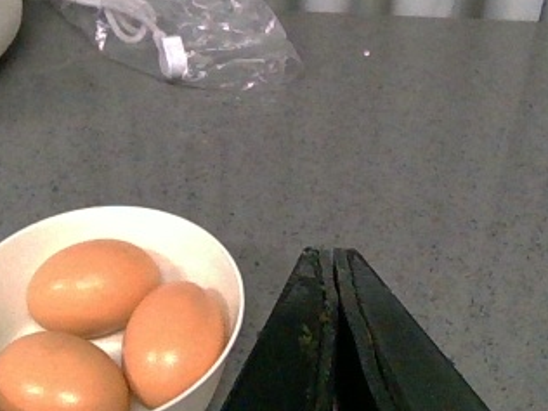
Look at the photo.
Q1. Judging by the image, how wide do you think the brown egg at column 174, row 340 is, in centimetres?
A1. 4.7

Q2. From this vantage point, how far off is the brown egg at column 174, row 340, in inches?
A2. 10.5

